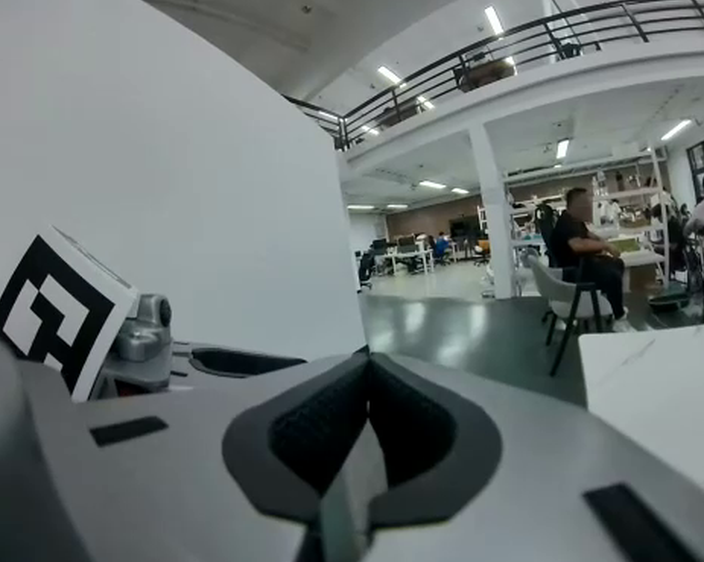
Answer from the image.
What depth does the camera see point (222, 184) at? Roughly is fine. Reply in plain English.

Point (222, 184) appears at a camera distance of 1.2 meters.

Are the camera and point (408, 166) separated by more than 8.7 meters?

no

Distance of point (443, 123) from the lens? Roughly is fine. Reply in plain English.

Looking through the camera, point (443, 123) is about 2.6 meters away.

